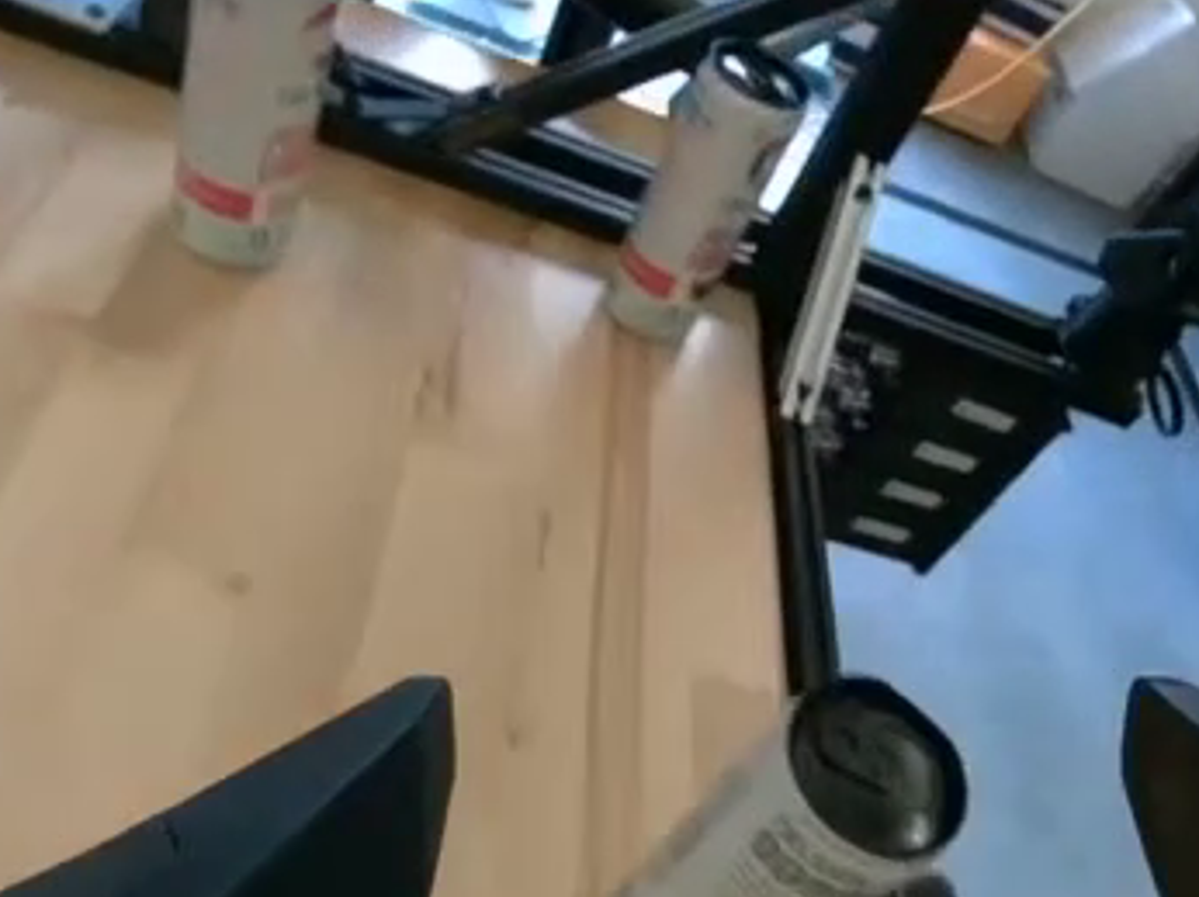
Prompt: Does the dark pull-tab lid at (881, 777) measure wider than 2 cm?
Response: yes

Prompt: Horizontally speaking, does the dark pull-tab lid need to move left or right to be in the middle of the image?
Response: left

